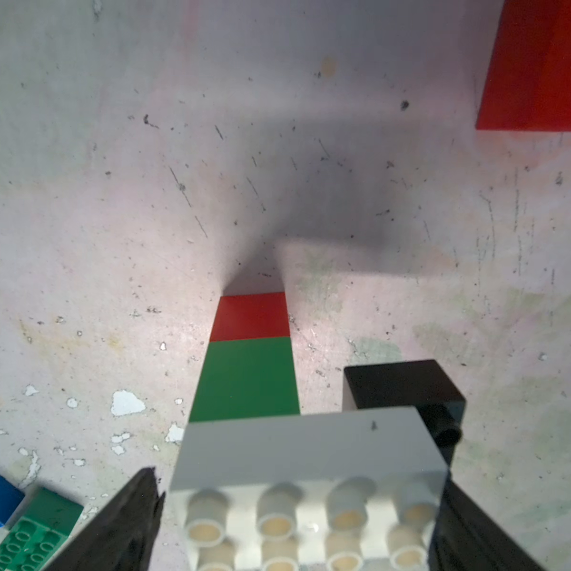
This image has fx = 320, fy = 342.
To approach the long green brick at (42, 530) from its side facing toward the gripper, should you come in from the right or left, in the camera's view? -> right
If this image were split down the middle into two tiles, which tile would lack the long green brick at (42, 530), left or right? -> right
